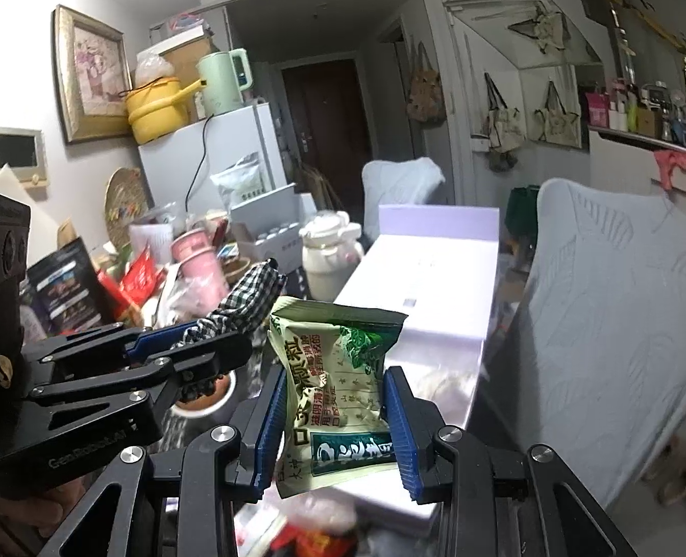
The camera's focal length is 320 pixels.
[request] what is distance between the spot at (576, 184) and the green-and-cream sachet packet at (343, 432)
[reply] 567 millimeters
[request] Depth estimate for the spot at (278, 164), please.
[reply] 1054 millimeters
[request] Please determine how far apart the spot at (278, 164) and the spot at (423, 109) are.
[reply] 1479 millimeters
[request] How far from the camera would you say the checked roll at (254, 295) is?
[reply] 170 millimeters
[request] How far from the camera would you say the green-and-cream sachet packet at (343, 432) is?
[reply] 101 millimeters
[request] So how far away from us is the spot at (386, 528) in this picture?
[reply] 219 millimeters
